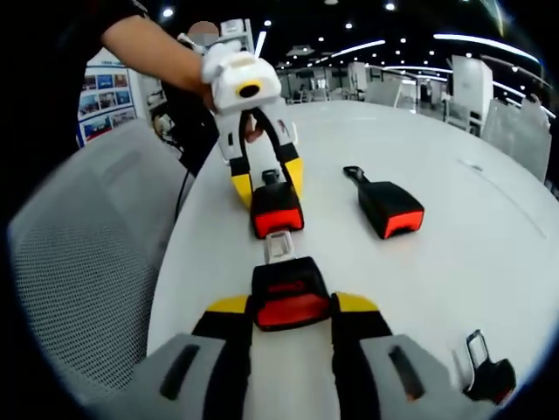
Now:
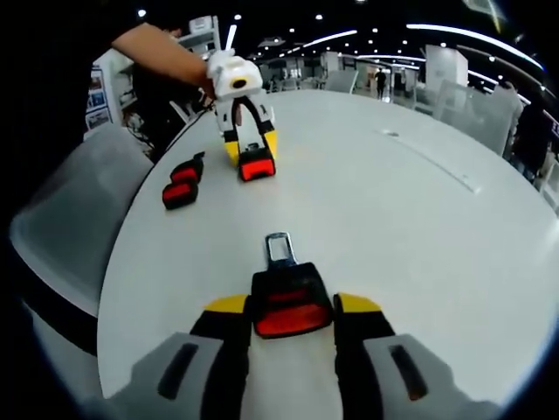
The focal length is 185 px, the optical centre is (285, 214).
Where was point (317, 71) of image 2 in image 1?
[344, 82]
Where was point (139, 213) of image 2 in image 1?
[189, 268]
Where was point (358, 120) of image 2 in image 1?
[434, 144]
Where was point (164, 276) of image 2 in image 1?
[305, 419]
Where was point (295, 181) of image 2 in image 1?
[442, 237]
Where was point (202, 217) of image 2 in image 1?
hidden
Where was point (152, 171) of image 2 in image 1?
[195, 189]
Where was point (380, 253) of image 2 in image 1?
out of view
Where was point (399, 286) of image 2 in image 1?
out of view
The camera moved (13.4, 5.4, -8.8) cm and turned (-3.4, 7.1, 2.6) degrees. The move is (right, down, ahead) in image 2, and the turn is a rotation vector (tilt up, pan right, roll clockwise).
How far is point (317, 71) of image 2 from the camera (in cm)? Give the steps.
Same point in image 1: (344, 82)
Lens distortion: too large to triangulate
Depth ≈ 477.0 cm
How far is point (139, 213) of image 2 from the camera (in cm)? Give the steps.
Same point in image 1: (189, 268)
Lens distortion: too large to triangulate
Depth ≈ 24.3 cm
